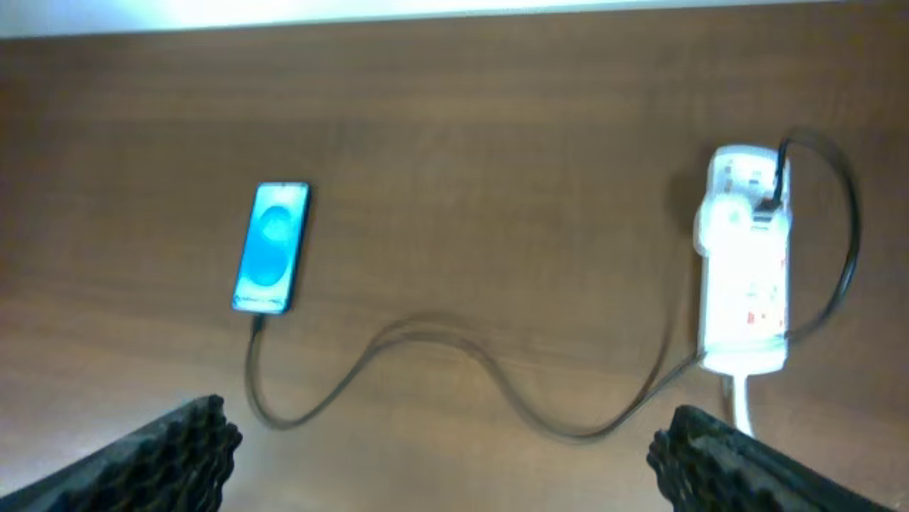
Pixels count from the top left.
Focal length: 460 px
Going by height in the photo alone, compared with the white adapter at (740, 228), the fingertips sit lower.
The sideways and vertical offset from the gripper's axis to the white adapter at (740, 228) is 24.8 cm right and 7.2 cm down.
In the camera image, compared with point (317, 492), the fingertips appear higher.
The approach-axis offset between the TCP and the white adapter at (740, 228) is 29.8 cm.
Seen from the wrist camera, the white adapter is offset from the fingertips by 24.8 cm right.
